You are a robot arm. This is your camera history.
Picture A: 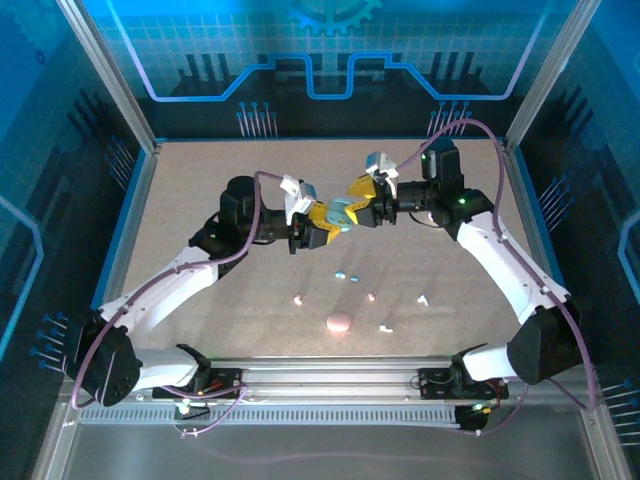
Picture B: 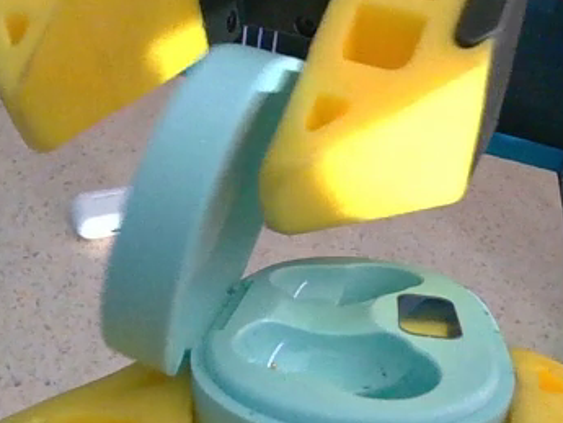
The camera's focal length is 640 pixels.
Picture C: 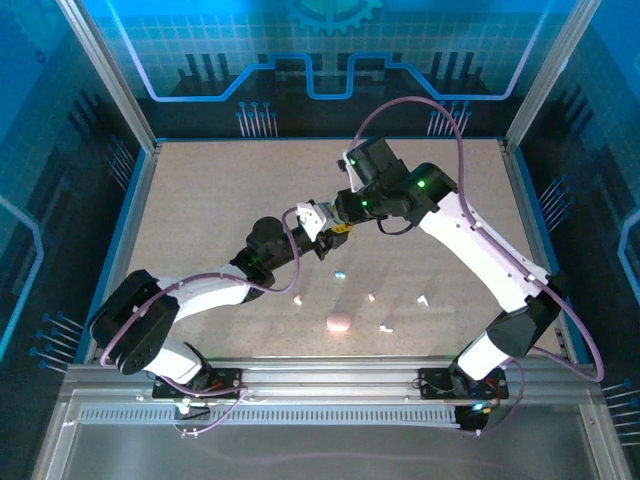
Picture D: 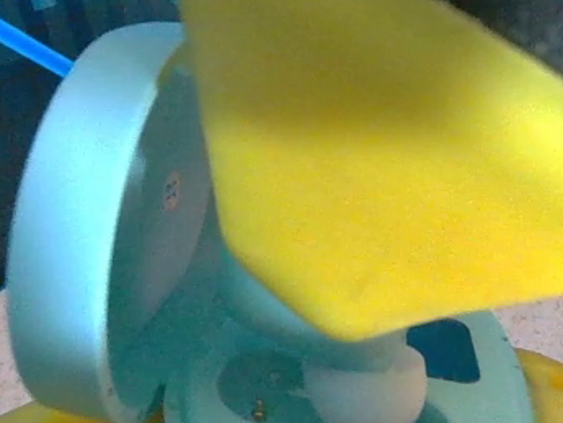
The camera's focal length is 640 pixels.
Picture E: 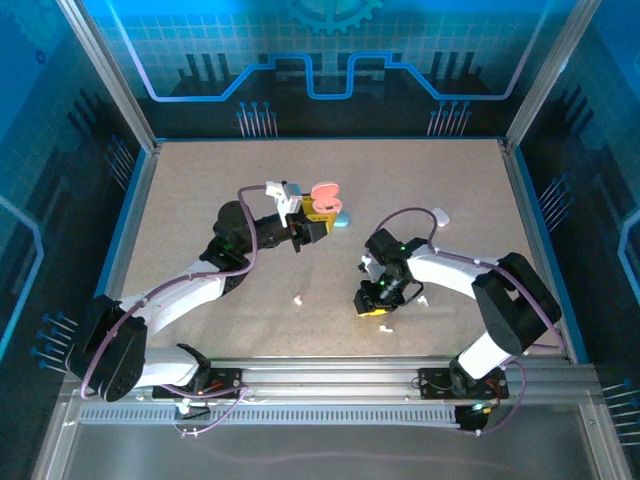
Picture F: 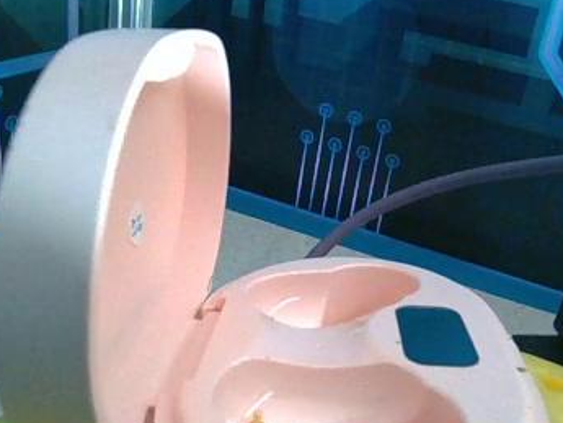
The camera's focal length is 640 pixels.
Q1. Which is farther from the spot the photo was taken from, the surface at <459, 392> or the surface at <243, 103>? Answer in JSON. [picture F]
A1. {"estimate": "surface at <243, 103>"}

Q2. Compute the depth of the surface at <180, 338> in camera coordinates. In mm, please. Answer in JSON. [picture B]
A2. {"estimate_mm": 75}

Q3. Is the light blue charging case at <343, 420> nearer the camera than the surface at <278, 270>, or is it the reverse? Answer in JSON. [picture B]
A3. {"estimate": "light blue charging case at <343, 420>"}

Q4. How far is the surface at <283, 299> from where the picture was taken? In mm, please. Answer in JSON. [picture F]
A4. {"estimate_mm": 97}

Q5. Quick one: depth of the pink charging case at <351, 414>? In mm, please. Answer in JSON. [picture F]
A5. {"estimate_mm": 75}

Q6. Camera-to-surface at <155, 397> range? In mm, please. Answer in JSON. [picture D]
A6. {"estimate_mm": 67}

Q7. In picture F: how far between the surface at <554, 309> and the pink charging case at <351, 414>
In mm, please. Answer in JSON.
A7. {"estimate_mm": 676}

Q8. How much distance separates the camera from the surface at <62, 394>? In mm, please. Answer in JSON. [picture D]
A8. {"estimate_mm": 56}

